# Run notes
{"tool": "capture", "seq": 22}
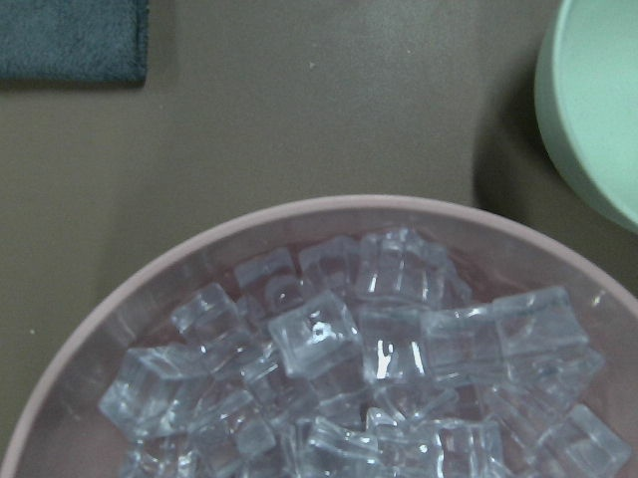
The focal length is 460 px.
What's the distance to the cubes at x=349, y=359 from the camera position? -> 15.6 centimeters
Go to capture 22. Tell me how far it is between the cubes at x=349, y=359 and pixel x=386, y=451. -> 3.7 centimeters
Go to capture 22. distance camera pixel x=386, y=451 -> 16.1 centimeters
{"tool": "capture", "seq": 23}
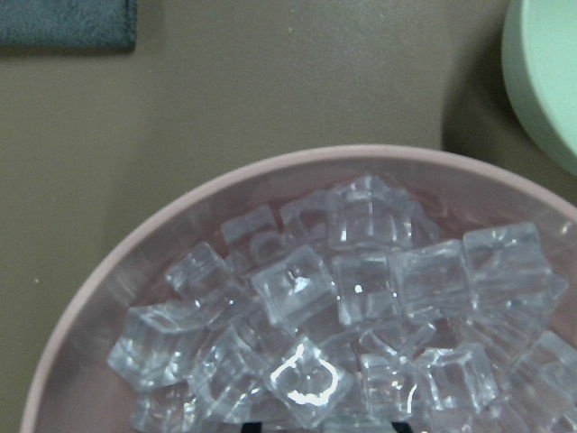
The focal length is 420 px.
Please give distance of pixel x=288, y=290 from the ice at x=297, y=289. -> 0.3 centimeters
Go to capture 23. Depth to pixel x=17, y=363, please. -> 21.8 centimeters
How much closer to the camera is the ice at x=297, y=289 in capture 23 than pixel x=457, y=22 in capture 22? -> 7.0 centimeters
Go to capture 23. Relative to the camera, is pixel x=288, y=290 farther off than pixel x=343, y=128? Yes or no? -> no
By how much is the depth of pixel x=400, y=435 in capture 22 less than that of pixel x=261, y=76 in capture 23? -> 4.9 centimeters
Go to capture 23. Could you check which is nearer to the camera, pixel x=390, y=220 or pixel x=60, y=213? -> pixel x=390, y=220
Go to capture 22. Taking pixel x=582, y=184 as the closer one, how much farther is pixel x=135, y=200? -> 4.8 centimeters
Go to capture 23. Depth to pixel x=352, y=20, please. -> 21.0 centimeters
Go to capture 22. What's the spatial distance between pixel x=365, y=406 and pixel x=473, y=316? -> 5.0 centimeters
